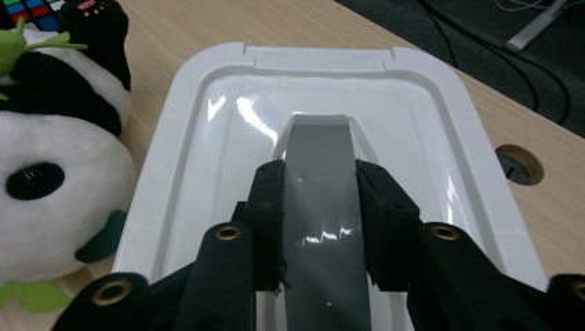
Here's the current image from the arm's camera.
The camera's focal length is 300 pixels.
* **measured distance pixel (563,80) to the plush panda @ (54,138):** 177.4 centimetres
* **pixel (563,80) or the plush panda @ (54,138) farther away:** Pixel (563,80)
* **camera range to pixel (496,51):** 138.1 centimetres
